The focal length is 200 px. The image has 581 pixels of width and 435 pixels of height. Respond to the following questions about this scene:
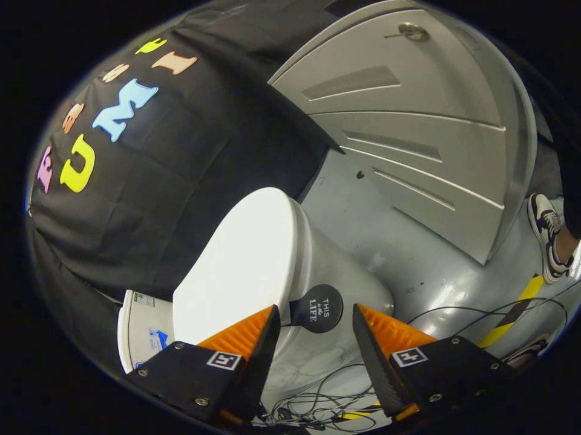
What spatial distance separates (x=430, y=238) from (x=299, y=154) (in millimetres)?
840

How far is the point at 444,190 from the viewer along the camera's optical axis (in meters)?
0.212

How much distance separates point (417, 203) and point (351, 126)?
0.228 metres

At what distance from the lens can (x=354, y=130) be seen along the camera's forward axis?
0.931 feet

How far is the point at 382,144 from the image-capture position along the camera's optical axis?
260 mm

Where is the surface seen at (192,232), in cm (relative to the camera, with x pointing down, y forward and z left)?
(8.0, 92.0, 49.9)

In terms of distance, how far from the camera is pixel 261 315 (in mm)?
127

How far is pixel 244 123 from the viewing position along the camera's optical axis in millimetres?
876

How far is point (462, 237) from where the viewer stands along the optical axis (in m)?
0.273

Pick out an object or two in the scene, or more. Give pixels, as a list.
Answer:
- toilet lid (239, 266)

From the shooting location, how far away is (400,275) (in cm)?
45.7

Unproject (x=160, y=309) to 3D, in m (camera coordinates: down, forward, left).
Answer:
(0.265, 0.379, 0.355)

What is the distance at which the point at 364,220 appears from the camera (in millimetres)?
665

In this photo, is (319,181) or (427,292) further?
(319,181)

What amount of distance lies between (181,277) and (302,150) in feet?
3.476

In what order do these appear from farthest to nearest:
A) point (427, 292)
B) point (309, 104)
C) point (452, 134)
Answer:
point (427, 292), point (309, 104), point (452, 134)

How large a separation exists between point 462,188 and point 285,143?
3.141ft
